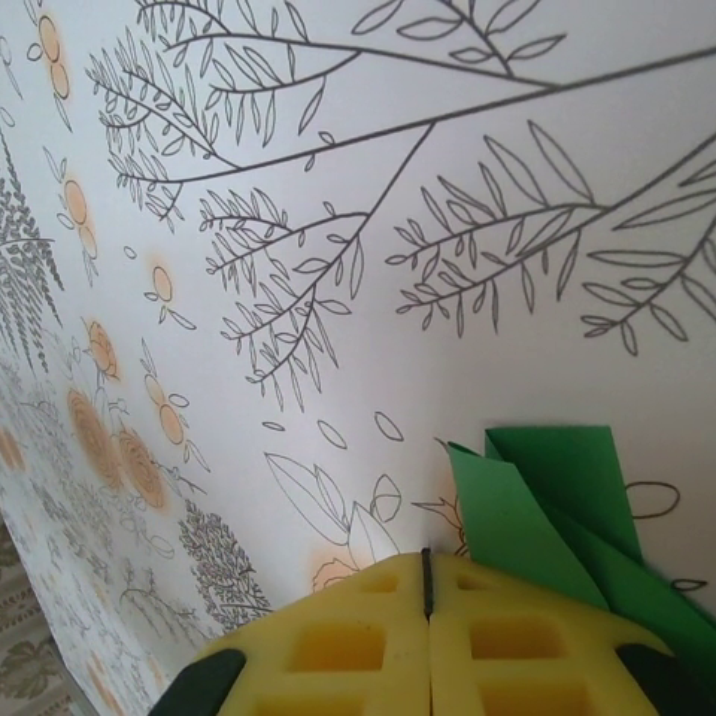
Please say whether the green paper at pixel 512,537 lies to the right of the robot's hand.
Yes.
